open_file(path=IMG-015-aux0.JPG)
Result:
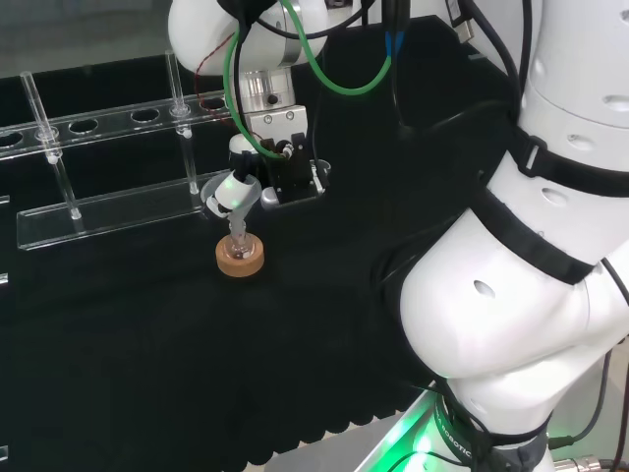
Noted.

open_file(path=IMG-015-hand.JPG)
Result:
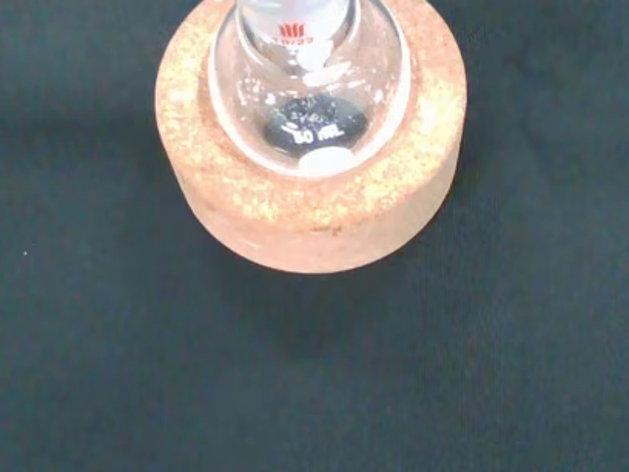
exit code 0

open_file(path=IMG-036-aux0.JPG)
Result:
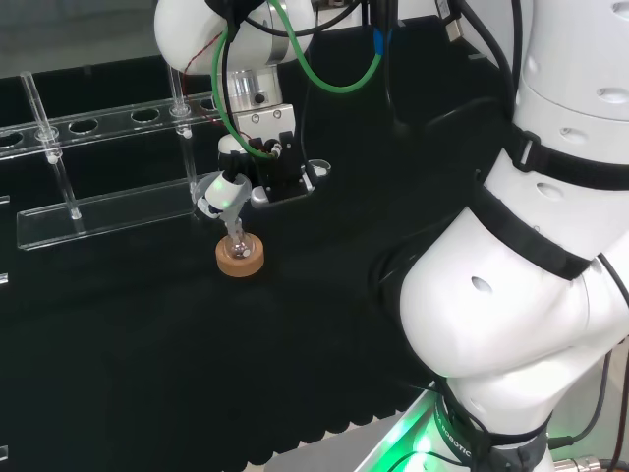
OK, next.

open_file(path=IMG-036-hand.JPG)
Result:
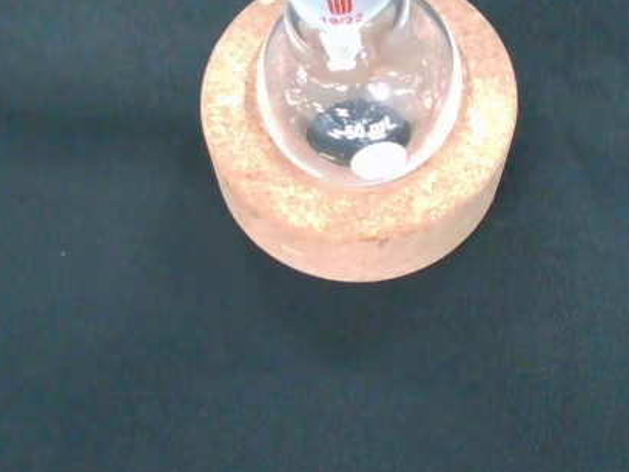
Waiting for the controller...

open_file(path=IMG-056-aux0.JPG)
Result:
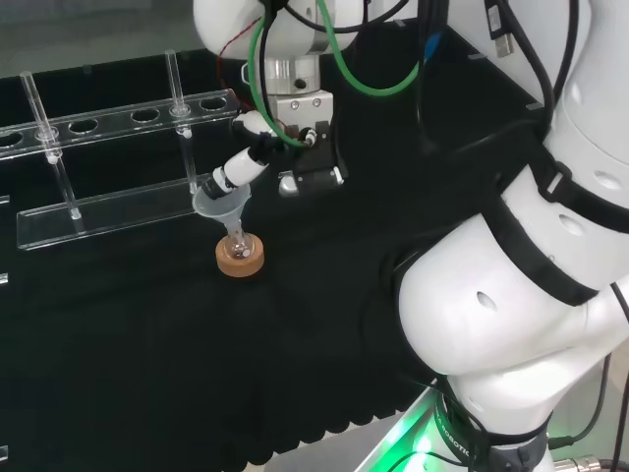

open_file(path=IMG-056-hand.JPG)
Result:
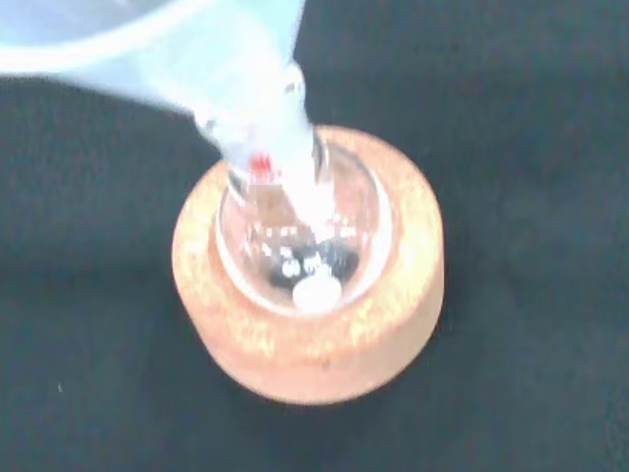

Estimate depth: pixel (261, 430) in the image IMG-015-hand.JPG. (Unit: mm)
about 232 mm
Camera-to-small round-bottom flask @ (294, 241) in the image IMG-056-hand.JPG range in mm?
about 252 mm
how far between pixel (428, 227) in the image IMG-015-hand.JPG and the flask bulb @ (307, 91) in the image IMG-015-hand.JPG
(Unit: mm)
about 55 mm
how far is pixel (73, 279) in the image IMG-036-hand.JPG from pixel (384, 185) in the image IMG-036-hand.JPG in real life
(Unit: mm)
about 87 mm
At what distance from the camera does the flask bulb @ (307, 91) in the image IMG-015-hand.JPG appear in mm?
about 220 mm
